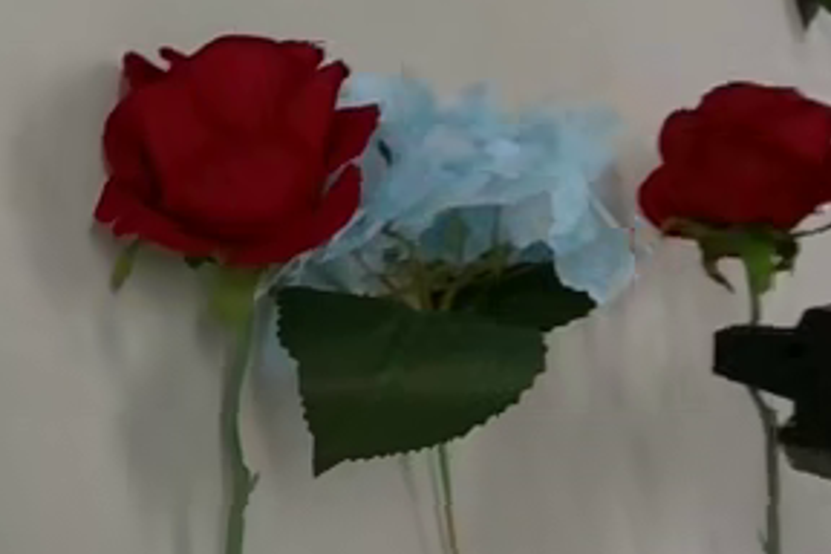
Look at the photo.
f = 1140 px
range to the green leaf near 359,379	34.7 cm
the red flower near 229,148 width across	8.2 cm
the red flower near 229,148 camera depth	34.0 cm
